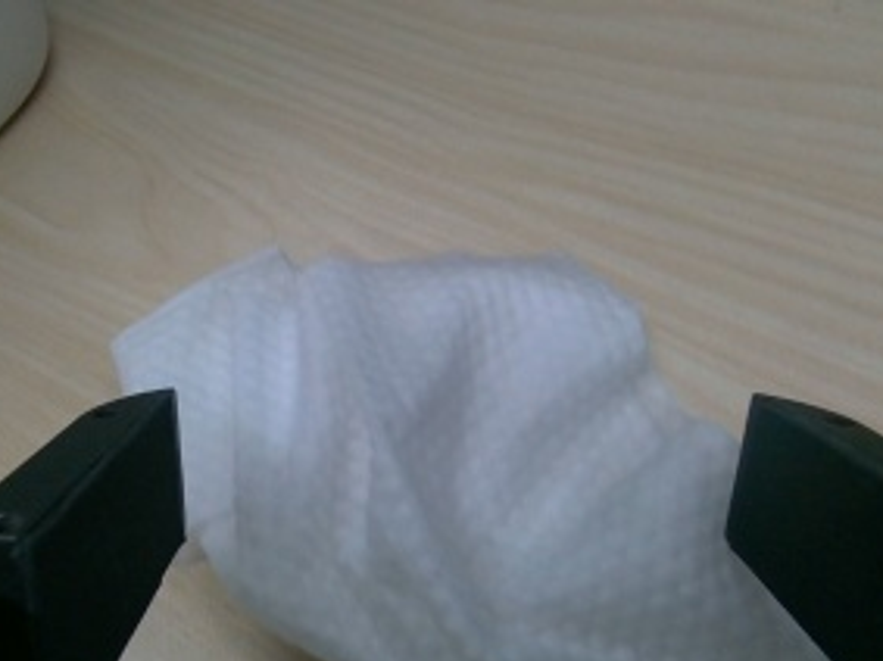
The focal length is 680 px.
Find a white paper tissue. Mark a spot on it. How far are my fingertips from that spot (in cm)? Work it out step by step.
Where the fingertips would meet: at (442, 413), depth ≈ 11.2 cm
White paper tissue: at (457, 475), depth ≈ 11.3 cm
Forward = object depth - fingertip depth = 11.3 - 11.2 = 0.1 cm
Right of the fingertips ≈ 0.2 cm
Down from the fingertips ≈ 1.0 cm
Distance = √(forward² + right² + down²) = √(0.1² + 0.2² + 1.0²) = 1.0 cm
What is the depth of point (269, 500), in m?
0.109
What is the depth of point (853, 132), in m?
0.155
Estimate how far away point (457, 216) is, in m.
0.154
